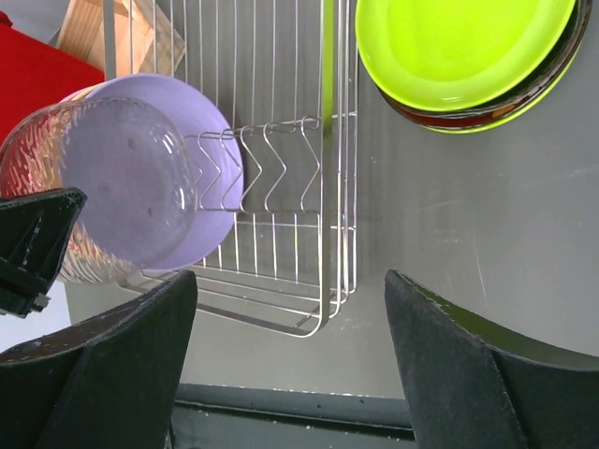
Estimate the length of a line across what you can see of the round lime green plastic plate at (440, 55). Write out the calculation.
Real size ≈ 13.3 cm
Opposite edges: (360, 55), (546, 55)
Size in the image = 546 - 360 = 186 px
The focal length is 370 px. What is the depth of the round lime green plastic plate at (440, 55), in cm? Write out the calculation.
Distance from the camera = focal length * real size / size in the image = 370 * 13.3 / 186 = 26.5 cm
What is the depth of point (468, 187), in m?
0.32
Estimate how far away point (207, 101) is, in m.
0.41
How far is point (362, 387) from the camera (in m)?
0.39
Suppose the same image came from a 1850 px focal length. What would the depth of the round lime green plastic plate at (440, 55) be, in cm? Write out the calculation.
Distance from the camera = focal length * real size / size in the image = 1850 * 13.3 / 186 = 132.3 cm
